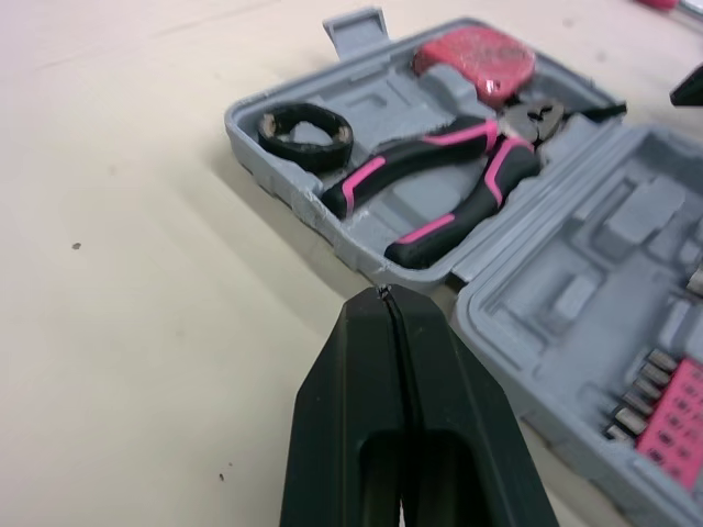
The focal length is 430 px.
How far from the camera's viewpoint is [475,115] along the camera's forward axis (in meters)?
0.227

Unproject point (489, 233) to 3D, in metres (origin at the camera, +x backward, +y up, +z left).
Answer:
(-0.167, 0.011, -0.053)

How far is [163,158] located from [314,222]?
80 mm

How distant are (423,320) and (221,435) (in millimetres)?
83

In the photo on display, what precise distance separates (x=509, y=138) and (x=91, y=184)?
0.622 feet

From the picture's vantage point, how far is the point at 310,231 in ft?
0.584

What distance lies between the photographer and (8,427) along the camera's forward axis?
0.120 meters

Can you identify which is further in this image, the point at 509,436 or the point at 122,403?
the point at 122,403

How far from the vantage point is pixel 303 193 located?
0.547 feet

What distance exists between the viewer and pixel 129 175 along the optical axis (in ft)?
0.604

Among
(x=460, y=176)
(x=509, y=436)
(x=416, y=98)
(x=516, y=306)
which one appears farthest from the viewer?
(x=416, y=98)

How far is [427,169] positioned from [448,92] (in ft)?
0.203

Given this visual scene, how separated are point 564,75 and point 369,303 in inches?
9.50

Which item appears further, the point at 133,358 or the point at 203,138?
the point at 203,138

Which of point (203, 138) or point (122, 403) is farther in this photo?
point (203, 138)

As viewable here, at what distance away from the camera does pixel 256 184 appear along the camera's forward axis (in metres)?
0.189

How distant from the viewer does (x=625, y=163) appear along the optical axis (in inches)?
8.66

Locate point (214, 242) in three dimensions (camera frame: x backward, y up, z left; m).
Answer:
(-0.168, 0.008, 0.054)

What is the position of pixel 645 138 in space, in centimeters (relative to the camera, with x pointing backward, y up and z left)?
(-22.8, 6.6, -15.8)

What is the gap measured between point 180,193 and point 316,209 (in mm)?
62

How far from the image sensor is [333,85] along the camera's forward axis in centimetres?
22.4

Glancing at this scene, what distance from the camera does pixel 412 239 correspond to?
15.9 cm

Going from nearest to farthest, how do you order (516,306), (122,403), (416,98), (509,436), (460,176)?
(509,436), (122,403), (516,306), (460,176), (416,98)
